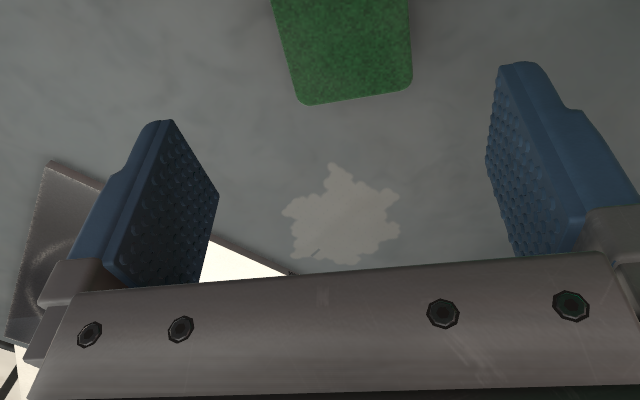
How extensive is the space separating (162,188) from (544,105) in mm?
100

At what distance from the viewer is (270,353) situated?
6.3 cm

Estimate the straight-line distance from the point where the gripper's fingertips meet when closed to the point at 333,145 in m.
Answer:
0.154

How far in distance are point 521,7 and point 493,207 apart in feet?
0.482

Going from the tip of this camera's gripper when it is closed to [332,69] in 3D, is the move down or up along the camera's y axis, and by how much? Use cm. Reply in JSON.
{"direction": "up", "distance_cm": 5.0}

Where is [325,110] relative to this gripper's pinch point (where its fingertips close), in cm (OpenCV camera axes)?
(-0.1, -4.0, 13.5)

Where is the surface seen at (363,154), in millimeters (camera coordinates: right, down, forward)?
(31, -32, 286)

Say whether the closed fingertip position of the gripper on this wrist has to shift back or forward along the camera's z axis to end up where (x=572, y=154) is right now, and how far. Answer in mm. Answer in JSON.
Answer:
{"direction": "back", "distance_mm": 48}

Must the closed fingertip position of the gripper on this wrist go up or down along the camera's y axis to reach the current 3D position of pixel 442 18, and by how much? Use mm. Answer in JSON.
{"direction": "up", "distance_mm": 82}

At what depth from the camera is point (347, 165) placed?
0.962 feet

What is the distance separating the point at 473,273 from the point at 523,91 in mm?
57

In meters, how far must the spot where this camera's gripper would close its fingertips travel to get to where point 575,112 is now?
0.066

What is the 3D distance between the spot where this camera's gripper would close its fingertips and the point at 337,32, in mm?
95

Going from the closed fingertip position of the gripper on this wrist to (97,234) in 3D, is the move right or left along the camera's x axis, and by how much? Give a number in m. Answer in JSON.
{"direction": "left", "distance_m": 0.058}

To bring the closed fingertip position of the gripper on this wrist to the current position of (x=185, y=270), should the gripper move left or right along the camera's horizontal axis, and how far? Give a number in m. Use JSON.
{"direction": "left", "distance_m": 0.046}

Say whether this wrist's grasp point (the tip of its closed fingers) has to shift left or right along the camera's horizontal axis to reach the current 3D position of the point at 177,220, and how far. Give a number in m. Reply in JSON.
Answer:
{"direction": "left", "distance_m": 0.047}

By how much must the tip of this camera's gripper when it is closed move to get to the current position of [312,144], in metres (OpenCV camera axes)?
(-0.010, -0.020, 0.153)

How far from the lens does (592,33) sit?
223 millimetres

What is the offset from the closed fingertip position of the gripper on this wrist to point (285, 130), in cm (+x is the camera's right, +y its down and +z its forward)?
(-2.9, -2.9, 14.7)

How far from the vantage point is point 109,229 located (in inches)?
3.82
